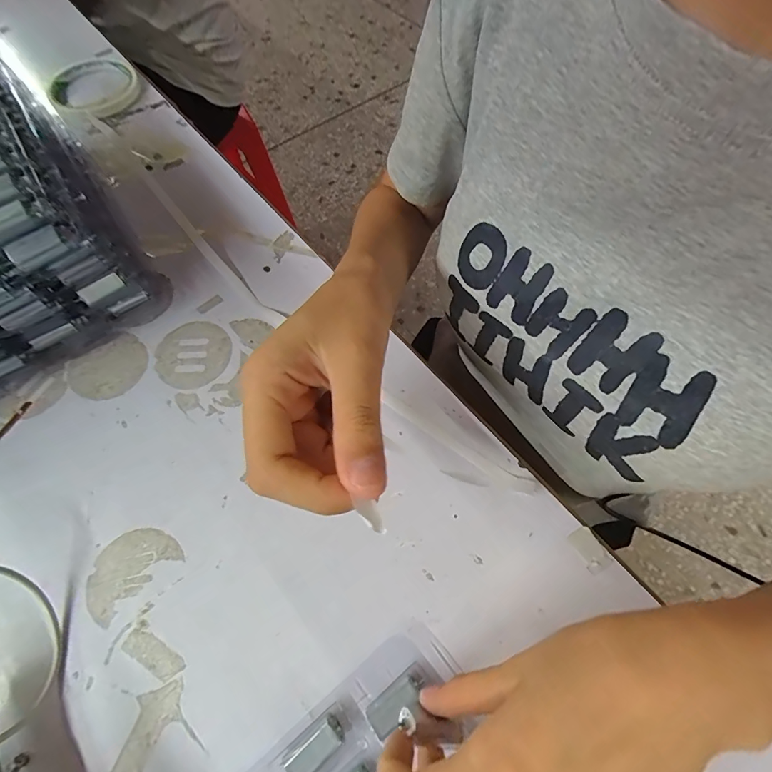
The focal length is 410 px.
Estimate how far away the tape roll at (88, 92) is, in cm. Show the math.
Edges: (51, 102), (138, 76)
Actual span ≈ 9.5 cm
Span in pixels = √((138 - 51)² + (102 - 76)²) = 91 px
Distance = focal length · actual span / span in pixels = 410 · 9.5 / 91 = 42.8 cm
